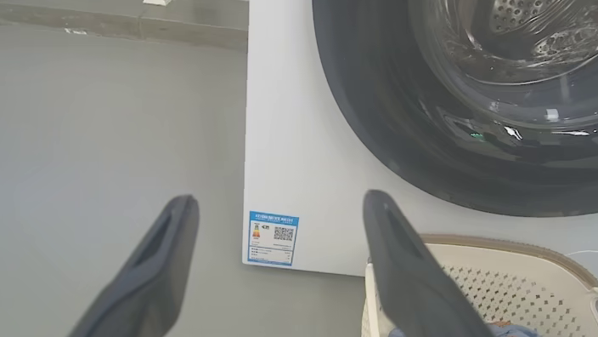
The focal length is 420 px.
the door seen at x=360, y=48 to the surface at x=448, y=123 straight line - 12.3 centimetres
